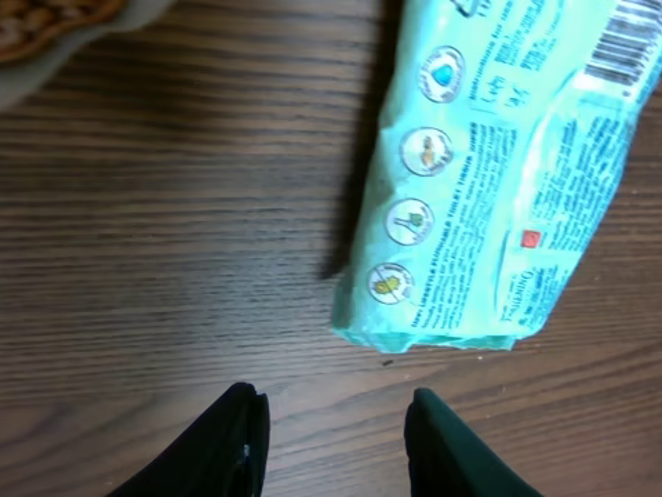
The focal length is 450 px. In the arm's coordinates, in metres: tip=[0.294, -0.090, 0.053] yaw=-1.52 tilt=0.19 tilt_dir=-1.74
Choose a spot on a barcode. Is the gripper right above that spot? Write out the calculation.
Barcode: pixel (625, 53)
Going straight down, the gripper lands at: (296, 260)
Error right in the image ≈ 0.083 m
Error up in the image ≈ 0.066 m
Image right, in the arm's axes = (cos(yaw), sin(yaw)) = (cos(-1.52), sin(-1.52)) = (0.051, -0.999)
Image up, in the arm's axes = (-sin(yaw), cos(yaw)) = (0.999, 0.051)
Move = error right * image right + error up * image up = 0.083 * (0.051, -0.999) + 0.066 * (0.999, 0.051) = (0.070, -0.080) m
New position = tip + move = (0.294, -0.090) + (0.070, -0.080) = (0.364, -0.170) m
Distance to move = sqrt(0.070^2 + (-0.080)^2) = 0.106 m
Lined up (within 0.02 m)? 0.106 >= 0.02, so no
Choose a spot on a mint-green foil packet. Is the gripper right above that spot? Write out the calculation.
Mint-green foil packet: pixel (527, 76)
Going straight down, the gripper lands at: (296, 260)
Error right in the image ≈ 0.058 m
Error up in the image ≈ 0.060 m
Image right, in the arm's axes = (cos(yaw), sin(yaw)) = (cos(-1.52), sin(-1.52)) = (0.051, -0.999)
Image up, in the arm's axes = (-sin(yaw), cos(yaw)) = (0.999, 0.051)
Move = error right * image right + error up * image up = 0.058 * (0.051, -0.999) + 0.060 * (0.999, 0.051) = (0.063, -0.055) m
New position = tip + move = (0.294, -0.090) + (0.063, -0.055) = (0.357, -0.145) m
Distance to move = sqrt(0.063^2 + (-0.055)^2) = 0.084 m
Lined up (within 0.02 m)? 0.084 >= 0.02, so no
